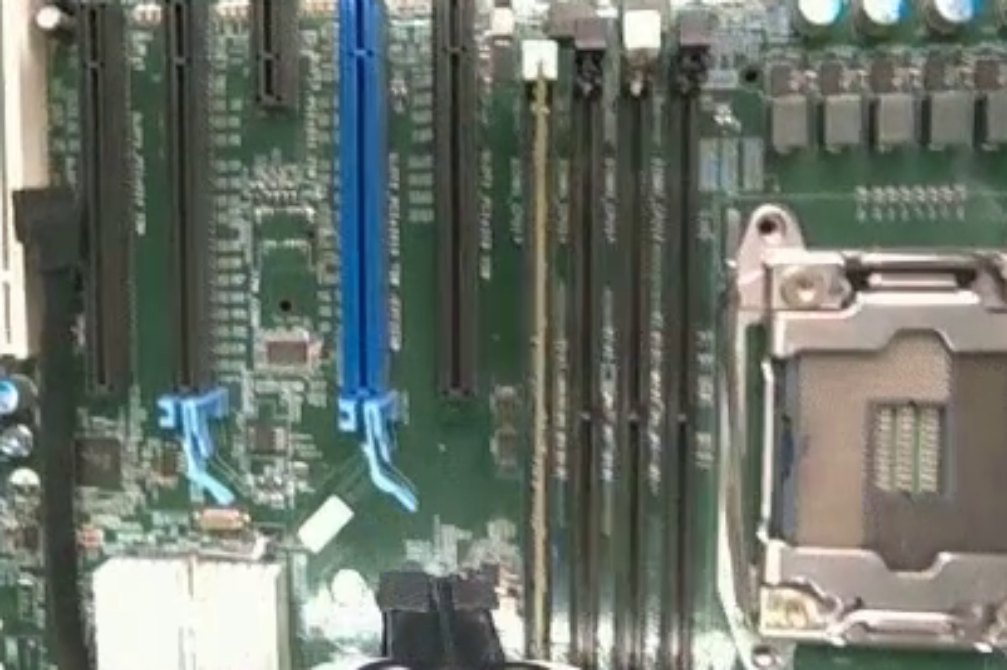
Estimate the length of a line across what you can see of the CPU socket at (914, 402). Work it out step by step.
Physical size: about 8.4 cm
Endpoints: (914, 252), (914, 646)
Size in pixels = 646 - 252 = 394 px
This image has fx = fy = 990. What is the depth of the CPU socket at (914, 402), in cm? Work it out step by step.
Depth = focal length * physical size / size in pixels = 990 * 8.4 / 394 = 21.1 cm
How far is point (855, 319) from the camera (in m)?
0.207
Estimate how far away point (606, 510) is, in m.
0.220
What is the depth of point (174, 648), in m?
0.232
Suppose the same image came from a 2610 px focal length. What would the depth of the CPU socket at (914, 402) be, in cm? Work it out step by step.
Depth = focal length * physical size / size in pixels = 2610 * 8.4 / 394 = 55.6 cm
